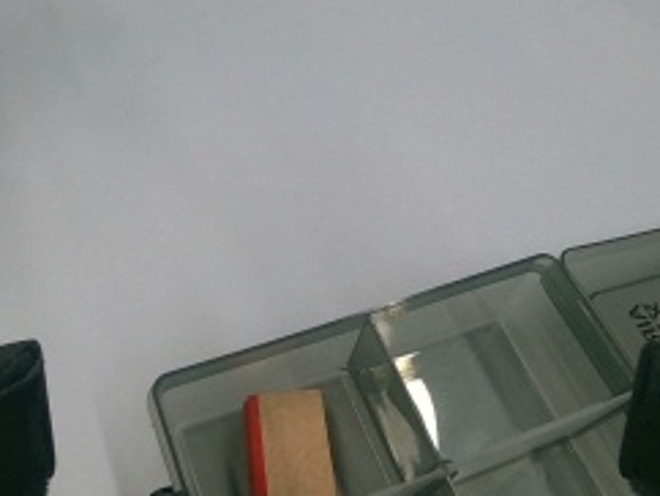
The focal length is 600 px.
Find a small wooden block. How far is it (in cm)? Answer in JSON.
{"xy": [287, 442], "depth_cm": 17.7}
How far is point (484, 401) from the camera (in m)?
0.203
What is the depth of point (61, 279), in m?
0.217
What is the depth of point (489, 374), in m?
0.208
